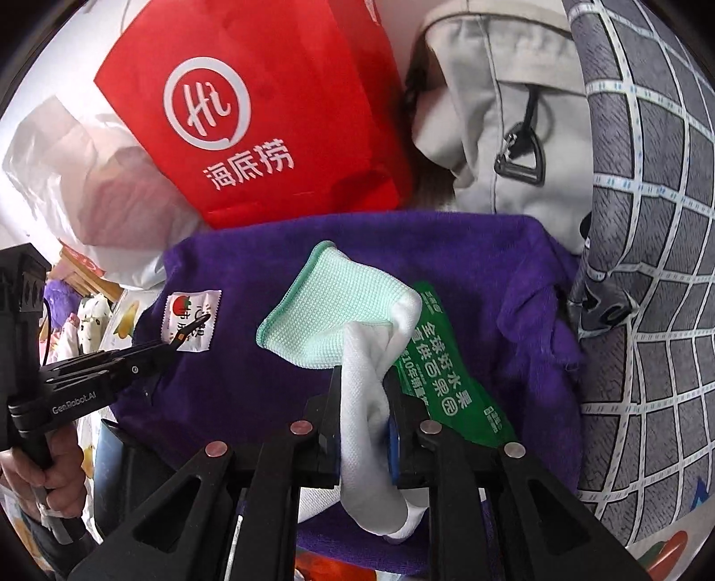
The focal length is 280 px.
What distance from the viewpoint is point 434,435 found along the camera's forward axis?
7.2 centimetres

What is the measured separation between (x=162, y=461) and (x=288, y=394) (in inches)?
4.71

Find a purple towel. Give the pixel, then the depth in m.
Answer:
(250, 380), 0.188 m

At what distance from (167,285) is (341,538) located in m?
0.28

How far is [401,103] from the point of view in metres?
0.18

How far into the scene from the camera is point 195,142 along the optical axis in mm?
169

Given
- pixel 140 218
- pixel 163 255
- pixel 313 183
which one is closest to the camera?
pixel 313 183

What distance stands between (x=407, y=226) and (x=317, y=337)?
0.10 metres

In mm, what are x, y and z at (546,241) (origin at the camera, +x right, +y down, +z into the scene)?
(111, -38, 137)

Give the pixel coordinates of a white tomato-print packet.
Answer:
(190, 308)

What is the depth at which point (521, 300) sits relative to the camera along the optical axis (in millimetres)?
136

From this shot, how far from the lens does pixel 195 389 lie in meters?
0.20

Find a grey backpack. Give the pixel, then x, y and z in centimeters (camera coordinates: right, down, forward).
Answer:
(504,112), at (8.7, -11.7, 12.2)

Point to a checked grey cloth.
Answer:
[648, 268]

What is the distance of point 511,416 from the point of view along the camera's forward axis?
4.87 inches

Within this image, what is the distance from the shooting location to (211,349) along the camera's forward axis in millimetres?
216

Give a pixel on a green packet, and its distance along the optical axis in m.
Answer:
(437, 370), 0.151 m

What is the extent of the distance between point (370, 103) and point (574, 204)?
0.466 feet

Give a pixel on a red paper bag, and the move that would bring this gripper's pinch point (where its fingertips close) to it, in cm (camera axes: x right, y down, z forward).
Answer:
(268,134), offset (-6.8, -15.6, 3.1)

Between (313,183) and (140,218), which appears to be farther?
(140,218)

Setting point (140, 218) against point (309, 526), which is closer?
point (309, 526)

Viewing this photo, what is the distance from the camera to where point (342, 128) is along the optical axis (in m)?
0.15

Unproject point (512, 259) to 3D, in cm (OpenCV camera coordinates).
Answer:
(9.2, -2.8, 15.1)
